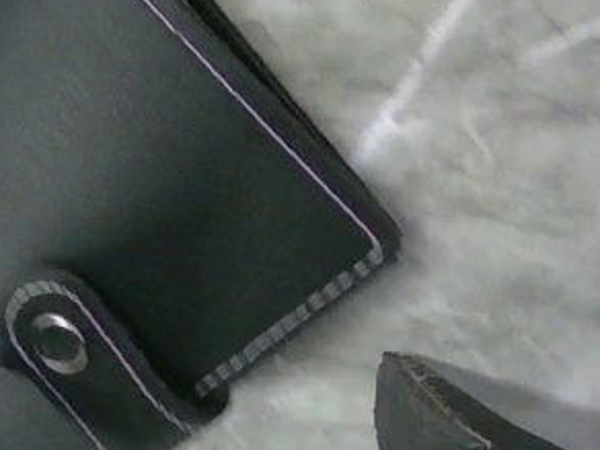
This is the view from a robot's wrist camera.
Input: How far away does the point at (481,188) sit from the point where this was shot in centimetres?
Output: approx. 14.1cm
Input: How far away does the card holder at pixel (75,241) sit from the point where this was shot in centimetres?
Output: approx. 14.2cm
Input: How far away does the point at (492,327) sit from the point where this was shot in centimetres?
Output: approx. 14.8cm
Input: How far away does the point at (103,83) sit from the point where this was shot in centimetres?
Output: approx. 13.2cm
